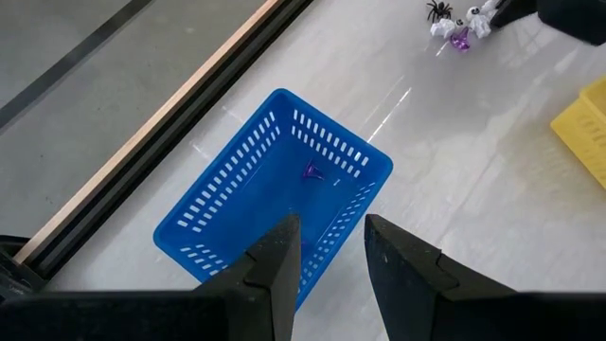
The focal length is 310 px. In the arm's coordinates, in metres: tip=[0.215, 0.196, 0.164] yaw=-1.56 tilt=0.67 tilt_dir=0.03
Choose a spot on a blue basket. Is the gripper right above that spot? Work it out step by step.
Blue basket: pixel (275, 189)
Spot straight below the gripper: (324, 252)
Error right in the image ≈ -0.041 m
Error up in the image ≈ 0.059 m
Image right, in the arm's axes = (cos(yaw), sin(yaw)) = (cos(-1.56), sin(-1.56)) = (0.011, -1.000)
Image up, in the arm's axes = (-sin(yaw), cos(yaw)) = (1.000, 0.011)
Move = error right × image right + error up × image up = -0.041 × (0.011, -1.000) + 0.059 × (1.000, 0.011) = (0.059, 0.042) m
New position = tip + move = (0.215, 0.196) + (0.059, 0.042) = (0.274, 0.238) m
Distance to move = √(0.059² + 0.042²) = 0.072 m
Lined up (within 0.02 m)? 0.072 ≥ 0.02, so no
